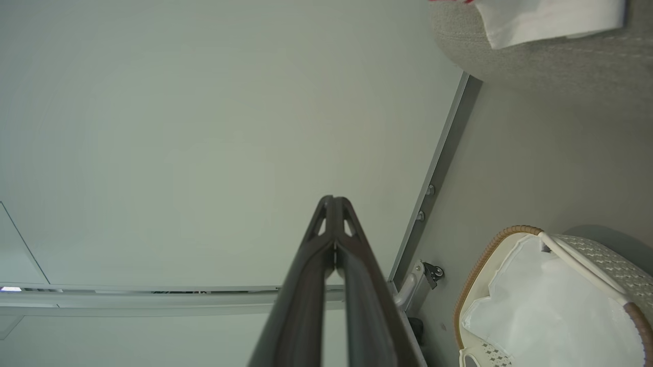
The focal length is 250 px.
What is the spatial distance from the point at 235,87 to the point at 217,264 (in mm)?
555

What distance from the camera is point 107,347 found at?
60.8cm

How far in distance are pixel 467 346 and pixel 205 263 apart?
2.389 ft

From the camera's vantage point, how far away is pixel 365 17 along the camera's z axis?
519mm

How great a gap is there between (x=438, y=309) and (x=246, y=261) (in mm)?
620

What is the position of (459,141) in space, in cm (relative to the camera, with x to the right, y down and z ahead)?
(38.3, -11.8, 71.1)

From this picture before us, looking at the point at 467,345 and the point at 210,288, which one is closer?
the point at 467,345

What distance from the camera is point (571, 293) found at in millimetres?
359

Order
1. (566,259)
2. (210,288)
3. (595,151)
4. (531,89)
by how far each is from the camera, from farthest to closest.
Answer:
(210,288) → (595,151) → (566,259) → (531,89)

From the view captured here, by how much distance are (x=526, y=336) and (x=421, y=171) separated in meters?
0.434

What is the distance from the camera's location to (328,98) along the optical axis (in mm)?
594

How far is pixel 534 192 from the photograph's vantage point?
481 mm

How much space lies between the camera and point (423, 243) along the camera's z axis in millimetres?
859

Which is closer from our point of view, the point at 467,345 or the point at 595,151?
the point at 595,151

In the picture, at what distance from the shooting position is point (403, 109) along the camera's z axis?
626 millimetres

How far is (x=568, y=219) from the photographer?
0.416 m

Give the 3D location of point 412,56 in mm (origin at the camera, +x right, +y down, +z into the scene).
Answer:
(200, -289, 566)

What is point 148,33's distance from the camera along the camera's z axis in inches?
19.04

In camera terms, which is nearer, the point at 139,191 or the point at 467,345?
the point at 467,345

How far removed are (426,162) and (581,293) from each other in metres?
0.435

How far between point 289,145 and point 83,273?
75.9cm

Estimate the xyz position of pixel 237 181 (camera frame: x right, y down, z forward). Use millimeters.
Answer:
(-235, -3, 669)

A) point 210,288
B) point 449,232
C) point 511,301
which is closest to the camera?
point 511,301
